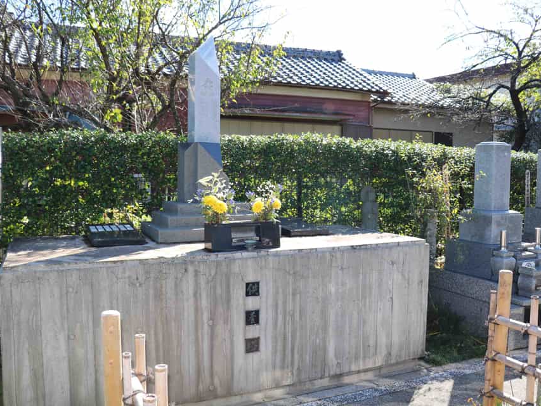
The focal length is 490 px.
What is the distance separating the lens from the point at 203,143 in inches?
199

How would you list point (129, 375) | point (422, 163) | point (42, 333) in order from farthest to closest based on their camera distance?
1. point (422, 163)
2. point (42, 333)
3. point (129, 375)

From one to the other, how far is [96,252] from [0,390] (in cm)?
149

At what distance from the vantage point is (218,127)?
17.1 ft

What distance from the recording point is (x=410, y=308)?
496cm

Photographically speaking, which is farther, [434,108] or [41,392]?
[434,108]

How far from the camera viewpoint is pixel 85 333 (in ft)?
12.0

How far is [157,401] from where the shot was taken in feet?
6.14

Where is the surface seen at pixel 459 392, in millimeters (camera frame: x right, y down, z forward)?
(1739, 1741, 4442)

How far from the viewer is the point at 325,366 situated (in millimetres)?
4556

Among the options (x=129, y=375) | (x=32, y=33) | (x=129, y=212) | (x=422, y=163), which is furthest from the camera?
(x=32, y=33)

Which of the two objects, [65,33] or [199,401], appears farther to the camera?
[65,33]

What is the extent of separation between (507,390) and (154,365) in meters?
3.15

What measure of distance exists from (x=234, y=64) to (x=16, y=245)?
15.9 feet

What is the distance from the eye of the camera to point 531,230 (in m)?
7.36

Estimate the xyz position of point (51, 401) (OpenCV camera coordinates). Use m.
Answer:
(-1.58, 1.44, 3.57)

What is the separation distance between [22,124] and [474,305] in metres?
7.37

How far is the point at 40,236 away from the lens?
5.01 metres

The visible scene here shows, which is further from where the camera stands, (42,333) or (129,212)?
(129,212)

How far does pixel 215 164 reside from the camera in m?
5.07

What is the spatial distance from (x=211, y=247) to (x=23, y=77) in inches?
232

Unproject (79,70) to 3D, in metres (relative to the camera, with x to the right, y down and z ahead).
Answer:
(-3.05, -2.11, 7.85)

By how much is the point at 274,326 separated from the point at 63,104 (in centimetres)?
518
